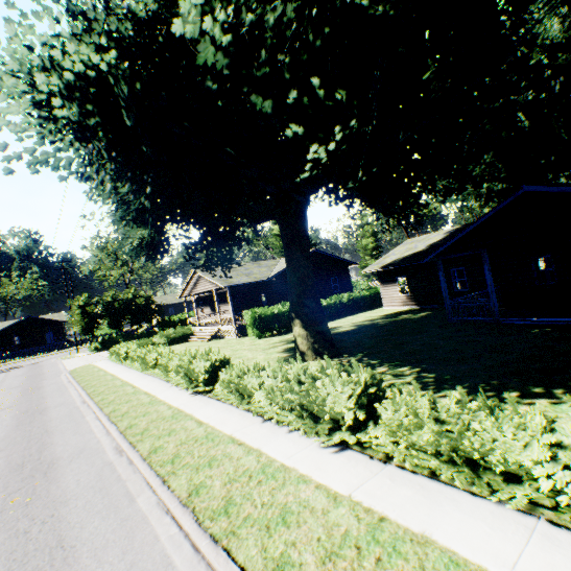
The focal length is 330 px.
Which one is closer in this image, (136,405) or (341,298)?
(136,405)

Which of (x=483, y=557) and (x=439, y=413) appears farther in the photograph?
(x=439, y=413)

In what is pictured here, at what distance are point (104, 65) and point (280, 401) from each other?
33.2 feet

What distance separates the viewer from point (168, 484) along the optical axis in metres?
6.64

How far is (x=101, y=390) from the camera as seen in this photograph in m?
16.5

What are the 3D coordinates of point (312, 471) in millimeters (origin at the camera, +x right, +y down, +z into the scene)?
(499, 3468, 6262)

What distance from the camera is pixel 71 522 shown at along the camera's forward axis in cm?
612

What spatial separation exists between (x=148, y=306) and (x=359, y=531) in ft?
141

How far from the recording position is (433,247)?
2549 cm

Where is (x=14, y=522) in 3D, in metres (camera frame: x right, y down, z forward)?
(-5.31, 4.64, 6.42)

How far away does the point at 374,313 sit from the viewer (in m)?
28.0

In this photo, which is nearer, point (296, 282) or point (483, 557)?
point (483, 557)

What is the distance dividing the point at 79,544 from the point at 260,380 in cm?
570

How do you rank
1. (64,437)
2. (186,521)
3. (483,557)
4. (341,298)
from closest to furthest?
(483,557), (186,521), (64,437), (341,298)

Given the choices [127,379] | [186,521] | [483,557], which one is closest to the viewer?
[483,557]

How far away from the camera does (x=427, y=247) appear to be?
2634 centimetres

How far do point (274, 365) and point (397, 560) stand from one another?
1182 centimetres

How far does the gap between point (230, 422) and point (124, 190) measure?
31.8 feet

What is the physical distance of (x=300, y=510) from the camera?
17.1ft

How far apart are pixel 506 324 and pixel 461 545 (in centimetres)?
1422

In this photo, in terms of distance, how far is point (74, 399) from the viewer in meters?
16.3

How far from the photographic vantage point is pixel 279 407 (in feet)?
30.0

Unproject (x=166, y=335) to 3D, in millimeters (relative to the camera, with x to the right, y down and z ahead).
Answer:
(-11484, 4860, 31885)
